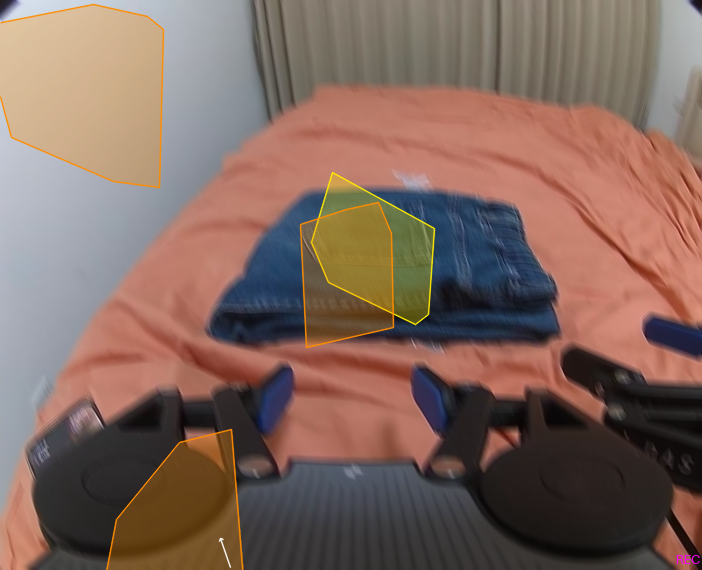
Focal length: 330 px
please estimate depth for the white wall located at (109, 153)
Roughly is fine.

around 692mm

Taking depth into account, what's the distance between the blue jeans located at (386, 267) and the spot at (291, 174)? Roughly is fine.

around 361mm

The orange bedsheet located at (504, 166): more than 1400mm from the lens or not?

no

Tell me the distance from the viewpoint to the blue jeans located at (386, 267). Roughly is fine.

around 267mm

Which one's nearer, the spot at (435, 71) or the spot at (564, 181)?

the spot at (564, 181)

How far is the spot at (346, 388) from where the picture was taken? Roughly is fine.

around 234mm

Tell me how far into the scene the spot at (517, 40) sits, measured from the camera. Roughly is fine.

around 1148mm

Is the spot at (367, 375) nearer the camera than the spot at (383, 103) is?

yes

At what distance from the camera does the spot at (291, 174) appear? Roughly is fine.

around 541mm

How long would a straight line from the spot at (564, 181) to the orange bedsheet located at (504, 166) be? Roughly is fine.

around 133mm

